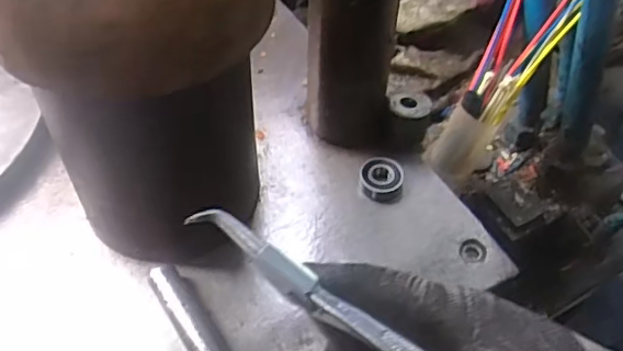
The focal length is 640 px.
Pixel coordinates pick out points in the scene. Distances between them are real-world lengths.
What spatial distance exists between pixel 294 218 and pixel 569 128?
10.03 inches

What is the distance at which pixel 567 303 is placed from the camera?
0.61m

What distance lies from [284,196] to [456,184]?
0.17m

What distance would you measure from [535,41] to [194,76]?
12.99 inches

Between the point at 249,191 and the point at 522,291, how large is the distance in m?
0.32

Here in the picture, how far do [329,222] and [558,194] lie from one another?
0.814ft

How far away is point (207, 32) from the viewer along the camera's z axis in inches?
11.12

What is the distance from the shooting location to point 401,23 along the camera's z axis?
68.2 cm

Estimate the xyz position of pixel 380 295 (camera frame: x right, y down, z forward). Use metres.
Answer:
(0.028, 0.050, 0.265)

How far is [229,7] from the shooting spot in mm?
282

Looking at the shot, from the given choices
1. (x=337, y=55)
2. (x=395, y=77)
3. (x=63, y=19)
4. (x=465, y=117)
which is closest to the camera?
(x=63, y=19)

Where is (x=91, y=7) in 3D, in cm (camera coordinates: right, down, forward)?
(-8.6, -6.6, 24.9)

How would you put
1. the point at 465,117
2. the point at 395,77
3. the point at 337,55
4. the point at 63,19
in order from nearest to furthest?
the point at 63,19 → the point at 337,55 → the point at 465,117 → the point at 395,77

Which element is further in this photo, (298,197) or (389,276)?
(298,197)

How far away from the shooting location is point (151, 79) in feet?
0.93

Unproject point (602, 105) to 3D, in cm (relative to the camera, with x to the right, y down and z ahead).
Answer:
(53.5, -12.8, 117.0)

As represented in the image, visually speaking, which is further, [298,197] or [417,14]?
[417,14]

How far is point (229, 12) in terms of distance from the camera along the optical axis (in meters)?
0.28

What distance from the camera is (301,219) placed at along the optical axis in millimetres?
468

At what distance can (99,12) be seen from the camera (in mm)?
251

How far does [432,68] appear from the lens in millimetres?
669

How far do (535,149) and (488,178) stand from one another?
5.6cm

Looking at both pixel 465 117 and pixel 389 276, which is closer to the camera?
pixel 389 276
